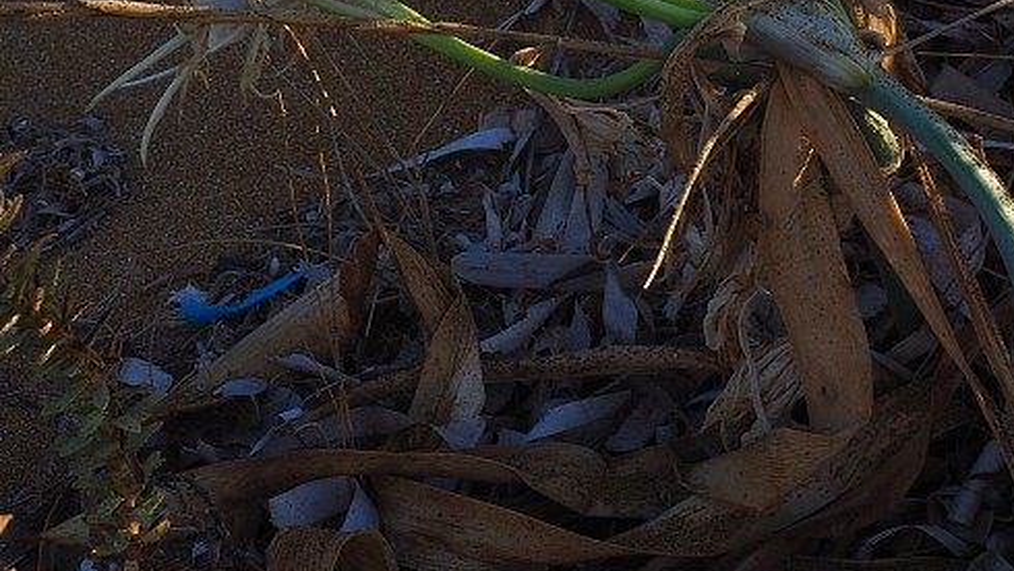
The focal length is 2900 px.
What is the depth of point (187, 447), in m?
0.72
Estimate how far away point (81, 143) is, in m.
0.82
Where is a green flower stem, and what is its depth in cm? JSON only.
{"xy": [996, 209], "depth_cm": 60.0}
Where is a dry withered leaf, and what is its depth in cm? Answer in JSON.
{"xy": [489, 464], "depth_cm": 67.8}
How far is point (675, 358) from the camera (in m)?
0.70
